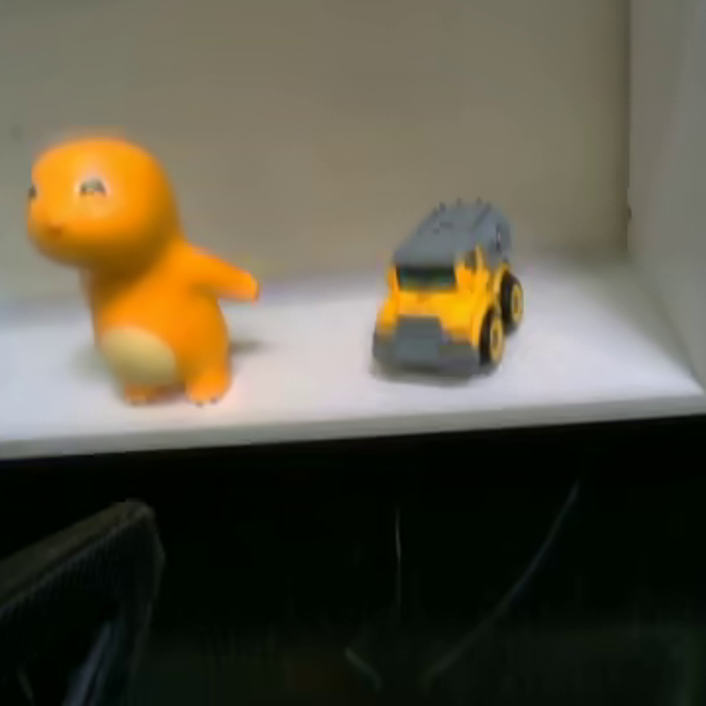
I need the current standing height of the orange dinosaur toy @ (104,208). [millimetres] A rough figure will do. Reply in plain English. The orange dinosaur toy @ (104,208) rises 133 mm from the shelf.
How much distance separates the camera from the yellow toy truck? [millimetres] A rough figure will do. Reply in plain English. The z-distance from the camera to the yellow toy truck is 307 mm.
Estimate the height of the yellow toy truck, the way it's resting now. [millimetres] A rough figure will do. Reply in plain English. As it sits, the yellow toy truck is 70 mm tall.
